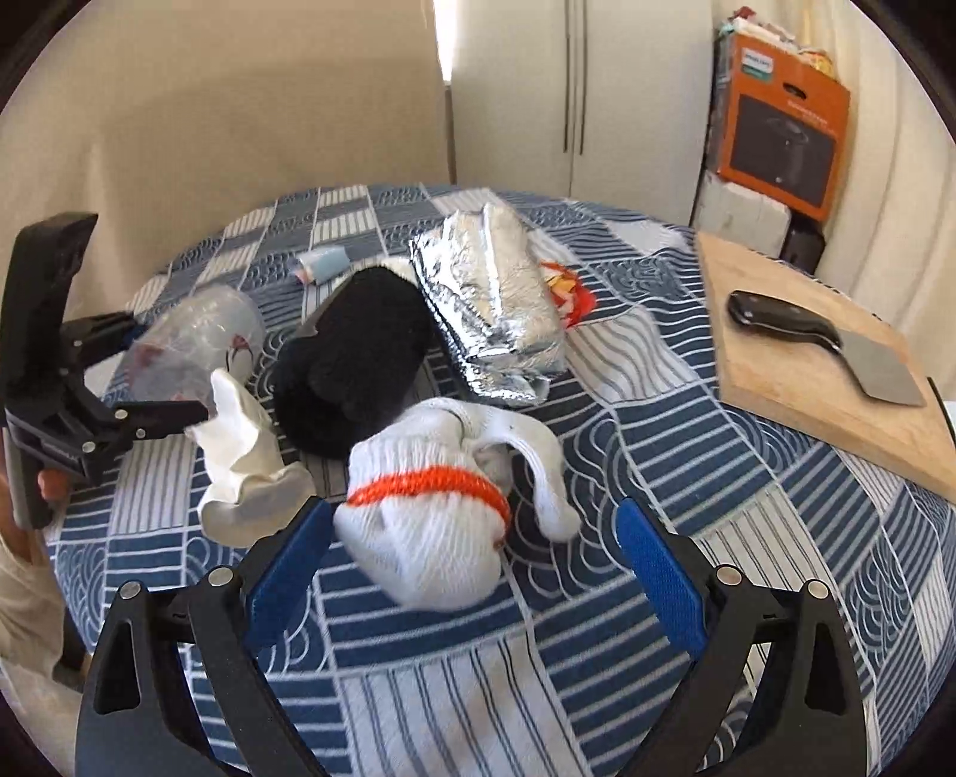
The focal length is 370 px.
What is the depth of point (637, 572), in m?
0.089
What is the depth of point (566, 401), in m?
0.182
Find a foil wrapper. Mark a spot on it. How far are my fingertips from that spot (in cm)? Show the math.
Where the fingertips would meet: pixel (471, 500), depth ≈ 12.9 cm
Foil wrapper: pixel (490, 299), depth ≈ 14.0 cm
Ahead = object depth - fingertip depth = 14.0 - 12.9 = 1.1 cm
Right of the fingertips ≈ 0.8 cm
Down from the fingertips ≈ -7.5 cm
Straight-line distance = √(ahead² + right² + down²) = √(1.1² + 0.8² + (-7.5)²) = 7.6 cm
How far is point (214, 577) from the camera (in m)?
0.062
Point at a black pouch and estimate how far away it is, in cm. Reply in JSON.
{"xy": [353, 371], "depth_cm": 13.0}
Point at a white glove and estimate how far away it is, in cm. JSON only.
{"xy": [443, 508], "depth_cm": 9.8}
